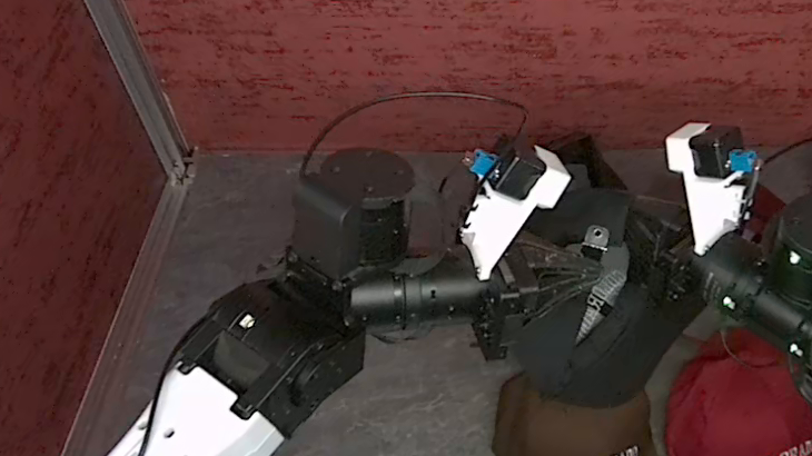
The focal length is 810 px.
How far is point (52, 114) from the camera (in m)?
0.953
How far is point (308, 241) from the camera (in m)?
0.482
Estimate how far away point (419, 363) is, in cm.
101.0
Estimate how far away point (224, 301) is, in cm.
49.8
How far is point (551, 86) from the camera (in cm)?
115.9
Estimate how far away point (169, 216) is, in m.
1.212
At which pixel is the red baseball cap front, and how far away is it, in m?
(754, 445), 0.854 m
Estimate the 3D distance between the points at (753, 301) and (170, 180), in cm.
100.2
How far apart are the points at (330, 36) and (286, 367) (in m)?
0.738
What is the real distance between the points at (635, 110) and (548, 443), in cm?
53.3
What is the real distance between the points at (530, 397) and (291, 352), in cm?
45.4
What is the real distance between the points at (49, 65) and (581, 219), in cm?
68.8
